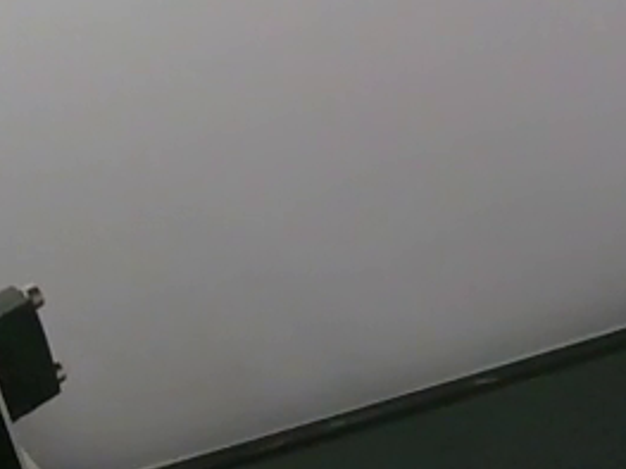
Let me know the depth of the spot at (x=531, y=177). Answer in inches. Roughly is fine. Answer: Around 33 in
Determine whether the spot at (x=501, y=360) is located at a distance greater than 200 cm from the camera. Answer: Nope
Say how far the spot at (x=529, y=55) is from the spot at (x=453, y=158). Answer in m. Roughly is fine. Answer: Around 0.10 m
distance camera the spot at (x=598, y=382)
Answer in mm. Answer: Around 856 mm
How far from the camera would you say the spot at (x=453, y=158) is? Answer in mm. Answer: Around 809 mm
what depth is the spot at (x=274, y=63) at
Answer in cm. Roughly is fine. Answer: Around 70 cm
